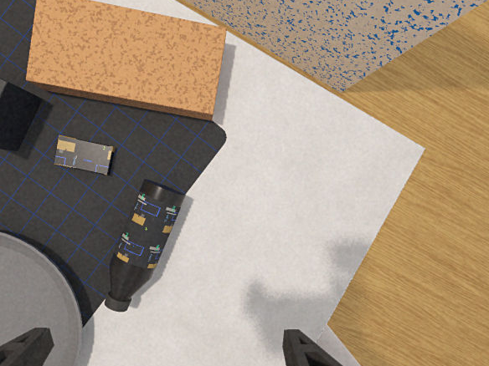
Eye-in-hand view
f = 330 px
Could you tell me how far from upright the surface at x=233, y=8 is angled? 0°
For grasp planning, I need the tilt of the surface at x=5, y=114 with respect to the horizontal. 90°
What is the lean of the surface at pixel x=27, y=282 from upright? 90°
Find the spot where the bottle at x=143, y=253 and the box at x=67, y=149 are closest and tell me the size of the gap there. 5 cm
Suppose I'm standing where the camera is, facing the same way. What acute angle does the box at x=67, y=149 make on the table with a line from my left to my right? 12°
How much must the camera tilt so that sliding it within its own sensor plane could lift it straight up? 83°
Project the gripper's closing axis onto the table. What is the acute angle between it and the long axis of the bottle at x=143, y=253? 67°
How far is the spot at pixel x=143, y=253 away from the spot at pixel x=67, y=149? 16 cm
